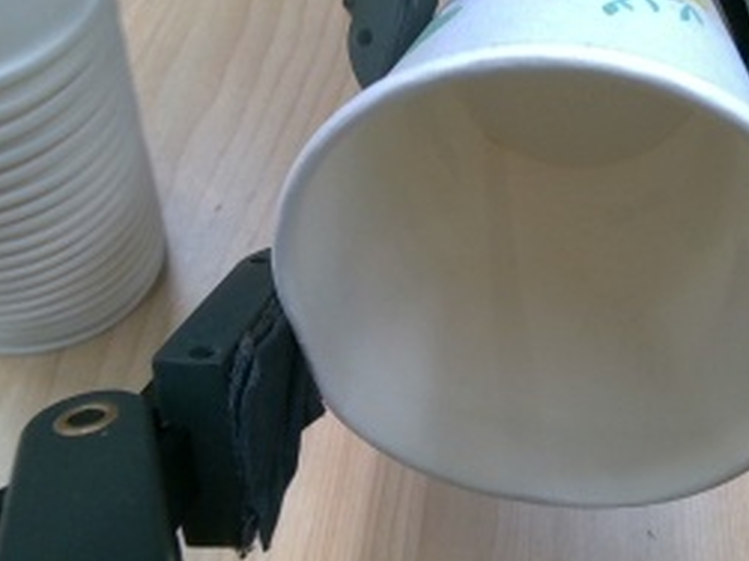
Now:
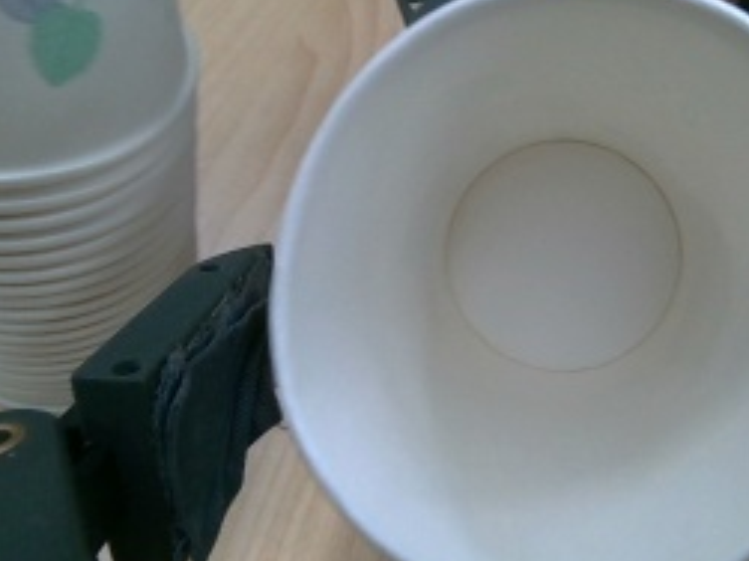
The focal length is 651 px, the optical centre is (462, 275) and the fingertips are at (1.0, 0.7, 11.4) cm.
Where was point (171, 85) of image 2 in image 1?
out of view
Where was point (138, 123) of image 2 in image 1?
[50, 23]
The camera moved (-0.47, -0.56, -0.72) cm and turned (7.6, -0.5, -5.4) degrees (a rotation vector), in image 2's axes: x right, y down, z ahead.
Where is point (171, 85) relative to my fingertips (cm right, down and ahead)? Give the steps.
In image 1: out of view, so can't triangulate
Depth ~ 13.4 cm
Right of the camera = (x - centre x) * depth / focal length = (171 - 462) * 13.4 / 651 = -6.0 cm
Down from the camera = (y - centre y) * depth / focal length = (85 - 275) * 13.4 / 651 = -3.9 cm
Offset = (right, down, depth) - fingertips = (-6.0, -3.9, 13.4) - (1.0, 0.7, 11.4) = (-7.0, -4.6, 2.0) cm
Would closing now pinch that exact spot? no
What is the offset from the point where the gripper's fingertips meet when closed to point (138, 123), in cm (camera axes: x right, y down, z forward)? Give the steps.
In image 1: (50, 23)
Lens distortion: small
Without the rotation = (50, 23) rotated by (-7.6, 0.5, 5.4) degrees = (96, 84)
Parallax in x = 96 - 138 = -42 px
Pixels from centre = 96 - 462 = -366 px
Depth = (focal length * move right - pixels from centre * move ahead) / parallax = (651 * (-0.47) - (-366) * (-0.72)) / (-42) = (-305.97 - 263.52) / (-42) = -569.49 / (-42) = 13.6 cm
Right of the camera = (x - centre x) * depth / focal length = (138 - 462) * 13.6 / 651 = -6.8 cm
Down from the camera = (y - centre y) * depth / focal length = (123 - 275) * 13.6 / 651 = -3.2 cm
Offset = (right, down, depth) - fingertips = (-6.8, -3.2, 13.6) - (1.0, 0.7, 11.4) = (-7.8, -3.9, 2.2) cm
Would closing now pinch that exact spot? no
